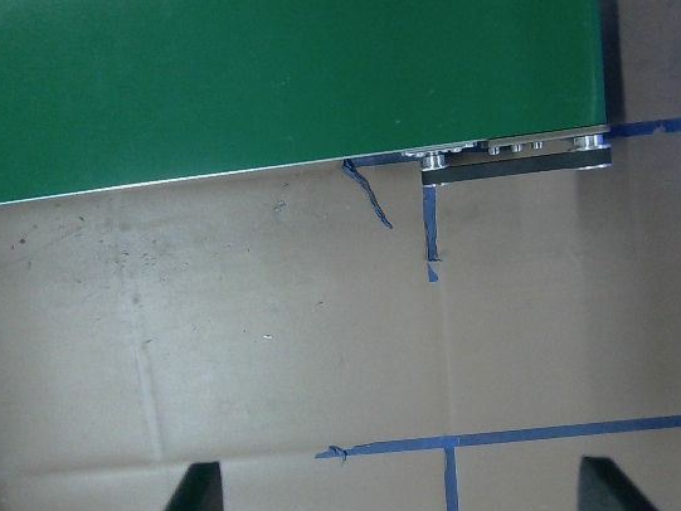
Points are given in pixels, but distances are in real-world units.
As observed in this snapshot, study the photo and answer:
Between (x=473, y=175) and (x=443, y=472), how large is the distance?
10.10 inches

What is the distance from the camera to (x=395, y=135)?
15.04 inches

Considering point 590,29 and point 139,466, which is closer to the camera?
point 590,29

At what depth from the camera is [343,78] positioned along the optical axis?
38.1cm

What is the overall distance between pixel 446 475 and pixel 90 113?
0.392 metres

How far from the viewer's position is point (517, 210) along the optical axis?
0.457 meters

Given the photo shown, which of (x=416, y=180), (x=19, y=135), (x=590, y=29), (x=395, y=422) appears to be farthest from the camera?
(x=395, y=422)

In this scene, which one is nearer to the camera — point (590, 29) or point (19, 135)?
point (590, 29)

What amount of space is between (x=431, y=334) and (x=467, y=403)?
6.7 centimetres

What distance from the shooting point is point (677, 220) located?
1.481ft

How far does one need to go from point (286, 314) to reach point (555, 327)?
0.219m

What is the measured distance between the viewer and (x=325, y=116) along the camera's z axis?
384 mm

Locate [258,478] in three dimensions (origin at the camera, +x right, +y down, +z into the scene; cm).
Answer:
(-7.0, 19.2, 50.3)

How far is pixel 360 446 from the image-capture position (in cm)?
49.4

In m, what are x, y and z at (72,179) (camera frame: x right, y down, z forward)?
(-0.180, -0.051, 0.398)

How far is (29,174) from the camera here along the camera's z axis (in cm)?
40.0

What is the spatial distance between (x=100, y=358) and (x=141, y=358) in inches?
1.39

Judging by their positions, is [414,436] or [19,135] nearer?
[19,135]

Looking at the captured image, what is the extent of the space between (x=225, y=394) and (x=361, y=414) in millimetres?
115

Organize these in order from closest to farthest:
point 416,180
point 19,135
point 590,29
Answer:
point 590,29
point 19,135
point 416,180

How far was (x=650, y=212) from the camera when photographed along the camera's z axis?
451mm

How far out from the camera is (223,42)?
0.382 metres

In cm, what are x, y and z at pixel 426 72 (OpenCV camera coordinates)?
(5.5, -11.8, 37.7)
